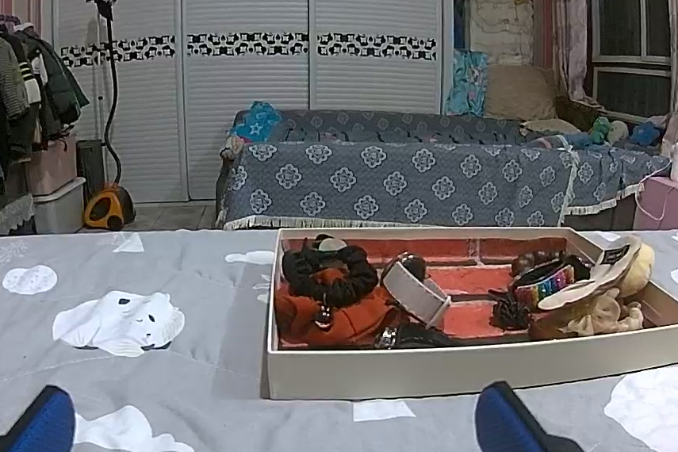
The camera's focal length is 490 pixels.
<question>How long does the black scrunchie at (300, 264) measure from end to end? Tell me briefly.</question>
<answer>Looks like 7.2 cm.</answer>
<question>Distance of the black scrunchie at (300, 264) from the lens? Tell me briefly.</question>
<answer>35.3 cm.</answer>
